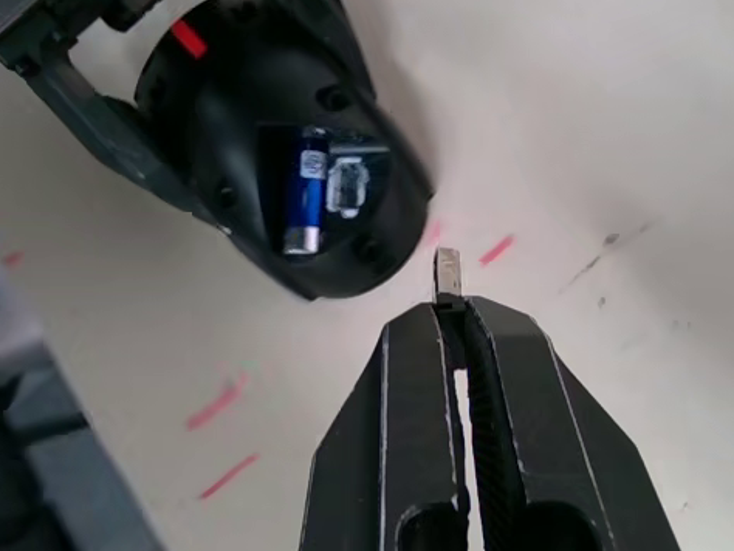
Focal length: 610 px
**Question:** Range to the receiver at (446, 273) (mm)? No need to be exact. Answer in a sentence.
**Answer:** The range from the camera to the receiver at (446, 273) is 108 millimeters.

**Question:** camera to the blue battery at (307, 197) distance pls
Answer in mm. No need to be exact. Answer in a sentence.
**Answer:** The camera sees the blue battery at (307, 197) at a depth of 178 millimeters.

**Question:** Could you work out the distance between the blue battery at (307, 197) and the receiver at (446, 273) (mm)? No need to be exact. Answer in a sentence.
**Answer:** The direct distance between the blue battery at (307, 197) and the receiver at (446, 273) works out to 80 millimeters.

**Question:** what depth is pixel (445, 280) at
Answer in mm. No need to be exact. Answer in a sentence.
**Answer:** In this image, the depth of pixel (445, 280) is roughly 106 millimeters.

**Question:** Figure out whether pixel (635, 208) or pixel (257, 347) is nearer the camera. Answer in a sentence.
**Answer:** Looking at pixel (257, 347) and pixel (635, 208), what sits nearer the lens is pixel (635, 208).

**Question:** Does pixel (539, 135) sit beyond the 80 millimeters mark from the camera? (Y/N)
**Answer:** Y.

